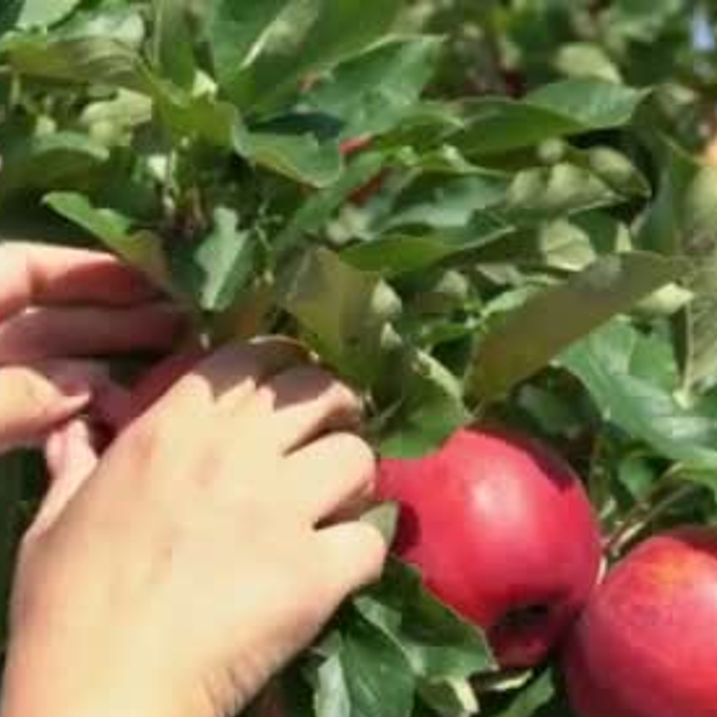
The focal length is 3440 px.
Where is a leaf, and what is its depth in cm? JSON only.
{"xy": [713, 256], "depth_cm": 110.4}
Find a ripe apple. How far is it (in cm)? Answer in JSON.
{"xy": [692, 655], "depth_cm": 105.5}
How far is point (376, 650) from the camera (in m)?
1.01
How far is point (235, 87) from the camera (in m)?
1.06
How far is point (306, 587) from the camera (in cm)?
99.0
